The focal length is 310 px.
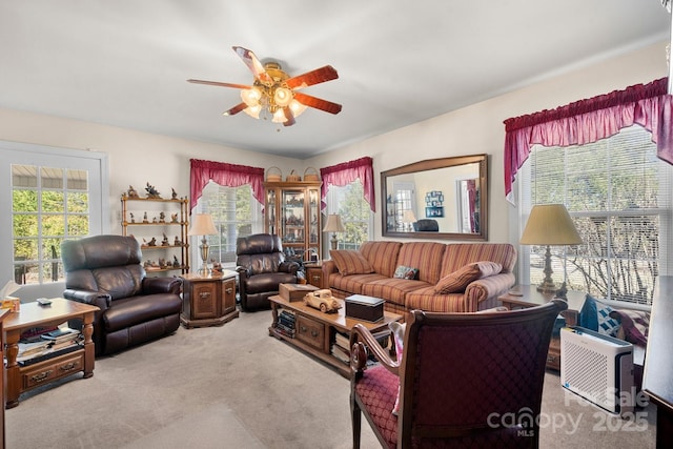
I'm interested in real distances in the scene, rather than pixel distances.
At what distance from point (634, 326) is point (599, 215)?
3.33 ft

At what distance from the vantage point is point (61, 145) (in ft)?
12.6

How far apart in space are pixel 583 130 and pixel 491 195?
3.29 feet

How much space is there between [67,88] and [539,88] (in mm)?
4588

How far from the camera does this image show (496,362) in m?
1.04

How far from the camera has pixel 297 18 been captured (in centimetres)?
203

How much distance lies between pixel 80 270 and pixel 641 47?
5367 millimetres

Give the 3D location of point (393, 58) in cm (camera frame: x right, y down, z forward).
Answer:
(46, -135, 254)

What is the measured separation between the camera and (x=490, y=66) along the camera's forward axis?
8.93ft

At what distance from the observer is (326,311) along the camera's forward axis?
8.95 feet

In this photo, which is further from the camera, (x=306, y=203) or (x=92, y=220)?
(x=306, y=203)

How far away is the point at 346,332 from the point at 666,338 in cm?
183

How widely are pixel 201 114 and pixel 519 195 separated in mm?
3706

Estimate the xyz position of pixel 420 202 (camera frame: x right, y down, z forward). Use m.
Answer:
(1.12, -0.30, 4.21)

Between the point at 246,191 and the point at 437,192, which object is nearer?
the point at 437,192

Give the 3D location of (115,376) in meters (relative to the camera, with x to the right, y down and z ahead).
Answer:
(-1.71, 1.18, 2.42)

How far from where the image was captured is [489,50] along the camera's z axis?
2459 mm

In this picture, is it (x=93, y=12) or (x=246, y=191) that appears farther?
(x=246, y=191)

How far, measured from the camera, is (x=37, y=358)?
7.23 ft

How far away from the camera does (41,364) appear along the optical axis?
2205 mm

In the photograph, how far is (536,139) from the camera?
3008 mm

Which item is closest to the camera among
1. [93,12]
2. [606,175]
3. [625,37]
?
[93,12]

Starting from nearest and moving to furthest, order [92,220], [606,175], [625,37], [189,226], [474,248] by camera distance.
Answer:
[625,37], [606,175], [474,248], [92,220], [189,226]
